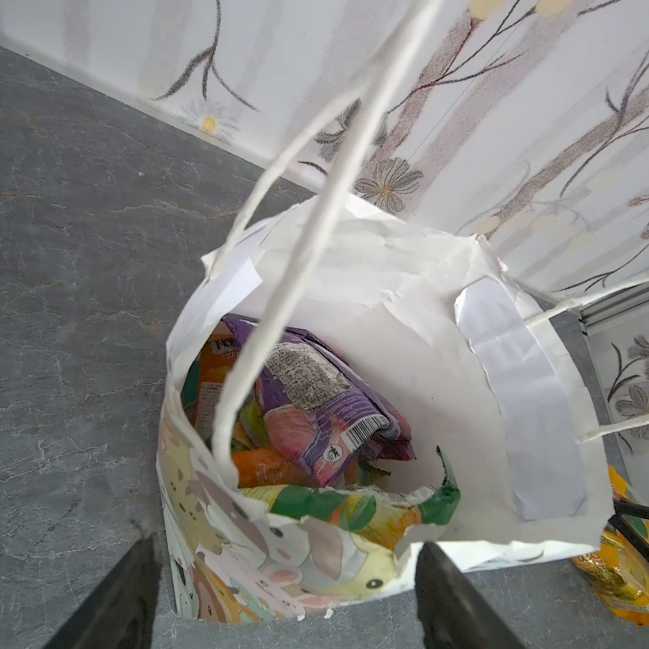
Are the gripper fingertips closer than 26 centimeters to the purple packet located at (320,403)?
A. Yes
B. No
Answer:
A
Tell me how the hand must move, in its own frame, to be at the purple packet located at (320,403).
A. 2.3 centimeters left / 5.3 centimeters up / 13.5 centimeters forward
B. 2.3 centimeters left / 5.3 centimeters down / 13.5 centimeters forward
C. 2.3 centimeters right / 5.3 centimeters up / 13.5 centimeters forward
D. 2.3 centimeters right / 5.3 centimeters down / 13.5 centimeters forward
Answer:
D
